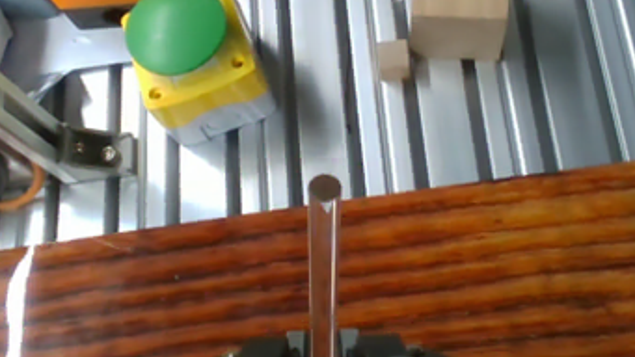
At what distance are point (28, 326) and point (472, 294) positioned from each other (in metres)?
0.266

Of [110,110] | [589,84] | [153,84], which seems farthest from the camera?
[110,110]

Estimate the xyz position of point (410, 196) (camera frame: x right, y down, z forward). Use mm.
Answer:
(57, 11, 511)

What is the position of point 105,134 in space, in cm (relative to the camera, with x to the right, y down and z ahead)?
(-13.5, -2.8, 53.8)

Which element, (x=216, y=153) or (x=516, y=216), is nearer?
(x=516, y=216)

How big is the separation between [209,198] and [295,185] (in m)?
0.055

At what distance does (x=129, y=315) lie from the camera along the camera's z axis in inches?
20.28

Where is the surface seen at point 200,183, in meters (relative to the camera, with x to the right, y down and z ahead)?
(-0.074, 0.003, 0.537)

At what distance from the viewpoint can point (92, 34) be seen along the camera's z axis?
579mm

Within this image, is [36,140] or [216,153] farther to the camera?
[216,153]

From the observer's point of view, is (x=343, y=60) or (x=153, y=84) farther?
(x=343, y=60)

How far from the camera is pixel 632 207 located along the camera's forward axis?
1.606 ft

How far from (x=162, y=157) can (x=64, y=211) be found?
0.070 m

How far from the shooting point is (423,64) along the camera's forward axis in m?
0.540

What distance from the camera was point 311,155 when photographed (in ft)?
1.746

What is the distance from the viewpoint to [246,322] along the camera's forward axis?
0.503 meters

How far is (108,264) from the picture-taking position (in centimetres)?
52.7

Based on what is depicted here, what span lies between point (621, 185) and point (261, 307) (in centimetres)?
22.4

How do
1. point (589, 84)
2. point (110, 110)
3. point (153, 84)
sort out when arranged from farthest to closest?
point (110, 110) → point (589, 84) → point (153, 84)

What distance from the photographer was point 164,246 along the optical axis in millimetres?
525

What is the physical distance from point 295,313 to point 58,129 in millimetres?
183

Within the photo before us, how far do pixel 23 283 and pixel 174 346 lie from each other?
0.349 ft

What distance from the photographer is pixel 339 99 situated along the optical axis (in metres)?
0.541
